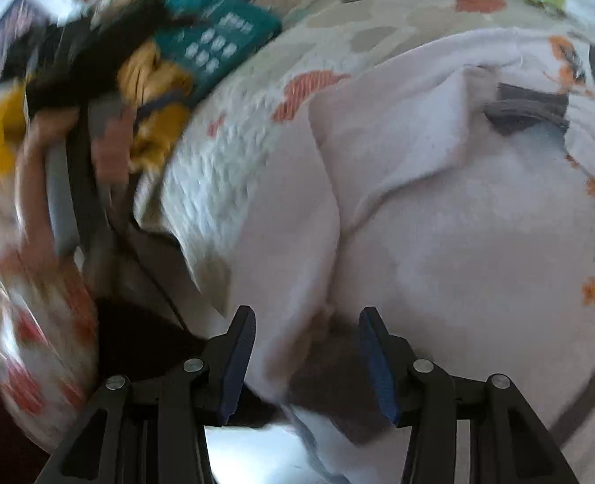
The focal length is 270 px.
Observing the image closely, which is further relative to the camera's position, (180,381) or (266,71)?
(266,71)

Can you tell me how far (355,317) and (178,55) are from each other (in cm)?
50.6

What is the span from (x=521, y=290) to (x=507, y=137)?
0.378 ft

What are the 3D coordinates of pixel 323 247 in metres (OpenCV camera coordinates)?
(0.016, 0.003, 0.169)

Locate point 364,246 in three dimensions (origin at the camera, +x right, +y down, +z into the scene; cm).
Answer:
(4.2, 0.3, 16.8)

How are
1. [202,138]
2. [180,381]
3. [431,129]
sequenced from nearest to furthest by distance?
[180,381], [431,129], [202,138]

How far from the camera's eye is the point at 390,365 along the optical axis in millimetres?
78

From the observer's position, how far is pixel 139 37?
14.1 cm

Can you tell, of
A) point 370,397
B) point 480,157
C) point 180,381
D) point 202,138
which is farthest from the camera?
point 202,138

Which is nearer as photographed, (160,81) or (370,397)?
(370,397)

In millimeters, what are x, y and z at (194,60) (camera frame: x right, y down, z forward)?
(-181, -313, 372)

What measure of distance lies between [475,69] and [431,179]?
0.500 feet

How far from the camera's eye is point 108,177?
15.8cm

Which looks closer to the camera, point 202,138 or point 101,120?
point 101,120

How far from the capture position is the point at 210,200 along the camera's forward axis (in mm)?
268

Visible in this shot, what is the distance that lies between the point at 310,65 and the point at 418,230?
0.255m

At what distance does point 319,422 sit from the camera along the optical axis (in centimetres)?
14.2

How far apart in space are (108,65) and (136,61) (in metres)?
0.283

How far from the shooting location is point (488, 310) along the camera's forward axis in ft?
0.385

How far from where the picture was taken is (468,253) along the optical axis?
0.440 ft

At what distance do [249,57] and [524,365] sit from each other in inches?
19.96

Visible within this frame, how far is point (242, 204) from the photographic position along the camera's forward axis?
23.8cm

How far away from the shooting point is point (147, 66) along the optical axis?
0.330 meters
